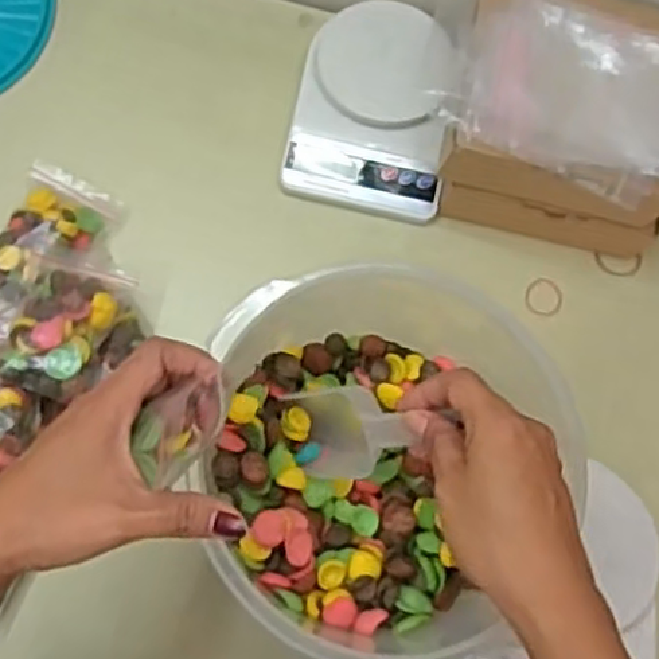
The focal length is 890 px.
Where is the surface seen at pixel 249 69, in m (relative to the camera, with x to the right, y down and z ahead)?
(-0.068, -0.223, 0.737)

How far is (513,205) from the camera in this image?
2.268 ft

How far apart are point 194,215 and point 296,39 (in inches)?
7.05

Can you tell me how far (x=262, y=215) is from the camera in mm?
721

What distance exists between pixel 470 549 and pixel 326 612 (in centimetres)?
12.4

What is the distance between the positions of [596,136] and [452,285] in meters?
0.191

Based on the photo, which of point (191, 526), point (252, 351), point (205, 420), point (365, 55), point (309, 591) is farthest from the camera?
point (365, 55)

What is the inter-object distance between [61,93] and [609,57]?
429mm

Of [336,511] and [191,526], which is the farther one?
[336,511]

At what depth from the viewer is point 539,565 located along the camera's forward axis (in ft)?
1.411

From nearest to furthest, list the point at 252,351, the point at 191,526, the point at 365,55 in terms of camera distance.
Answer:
the point at 191,526 < the point at 252,351 < the point at 365,55

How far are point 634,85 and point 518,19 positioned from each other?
93 millimetres

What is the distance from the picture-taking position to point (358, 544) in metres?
0.558

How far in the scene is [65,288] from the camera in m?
0.616

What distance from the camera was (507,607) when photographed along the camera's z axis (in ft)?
1.405

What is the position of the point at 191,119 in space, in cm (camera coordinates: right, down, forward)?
(-11.6, -17.8, 72.8)

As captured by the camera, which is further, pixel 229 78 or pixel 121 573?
pixel 229 78

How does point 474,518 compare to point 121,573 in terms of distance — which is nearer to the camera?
point 474,518

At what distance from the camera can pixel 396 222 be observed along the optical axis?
718 millimetres

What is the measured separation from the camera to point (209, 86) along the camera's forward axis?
0.731m

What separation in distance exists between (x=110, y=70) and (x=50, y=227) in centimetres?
16.0

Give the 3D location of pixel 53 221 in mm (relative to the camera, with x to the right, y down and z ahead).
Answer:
(-211, -82, 654)

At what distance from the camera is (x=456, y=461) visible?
18.05 inches
